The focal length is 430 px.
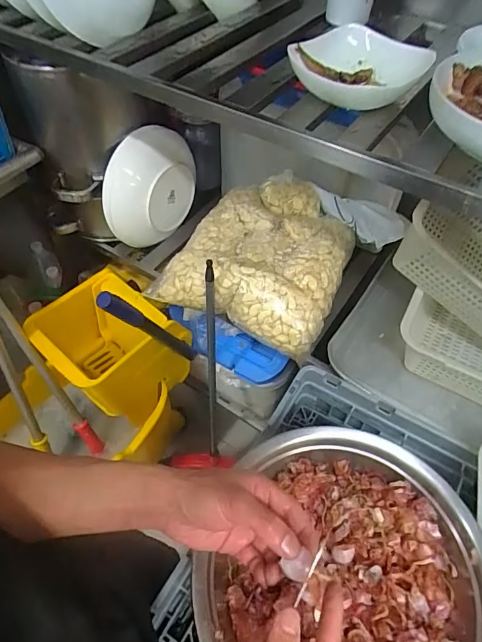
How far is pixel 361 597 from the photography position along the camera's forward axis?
50.6cm

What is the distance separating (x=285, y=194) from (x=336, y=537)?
0.636 metres

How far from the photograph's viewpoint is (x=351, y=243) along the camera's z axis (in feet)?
2.877

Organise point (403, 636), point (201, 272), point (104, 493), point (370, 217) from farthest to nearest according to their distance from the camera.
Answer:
point (370, 217), point (201, 272), point (403, 636), point (104, 493)

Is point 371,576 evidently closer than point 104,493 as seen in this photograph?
No

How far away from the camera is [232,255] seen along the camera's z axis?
0.817m

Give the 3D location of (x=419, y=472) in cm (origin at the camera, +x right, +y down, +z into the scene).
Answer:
(23.3, 19.9, 56.1)

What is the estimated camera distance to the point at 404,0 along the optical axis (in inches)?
27.79

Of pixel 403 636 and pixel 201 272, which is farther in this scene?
pixel 201 272

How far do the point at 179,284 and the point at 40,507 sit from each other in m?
0.534

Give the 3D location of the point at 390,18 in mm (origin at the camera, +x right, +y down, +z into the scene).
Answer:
(253, -514, 729)

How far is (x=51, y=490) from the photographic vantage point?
0.357 metres

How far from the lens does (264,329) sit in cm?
79.4

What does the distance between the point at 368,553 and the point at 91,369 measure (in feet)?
2.592

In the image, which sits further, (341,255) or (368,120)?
(341,255)

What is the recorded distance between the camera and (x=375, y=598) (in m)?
0.502

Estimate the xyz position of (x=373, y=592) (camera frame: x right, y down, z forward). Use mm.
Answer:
(155, 319, 505)

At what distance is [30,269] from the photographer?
1687mm

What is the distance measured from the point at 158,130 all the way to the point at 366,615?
908 mm

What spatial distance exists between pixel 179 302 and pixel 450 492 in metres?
0.556

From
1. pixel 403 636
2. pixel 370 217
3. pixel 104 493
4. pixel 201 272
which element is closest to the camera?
pixel 104 493

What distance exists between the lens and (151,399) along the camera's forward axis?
1039mm

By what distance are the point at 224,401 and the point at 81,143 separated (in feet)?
2.504
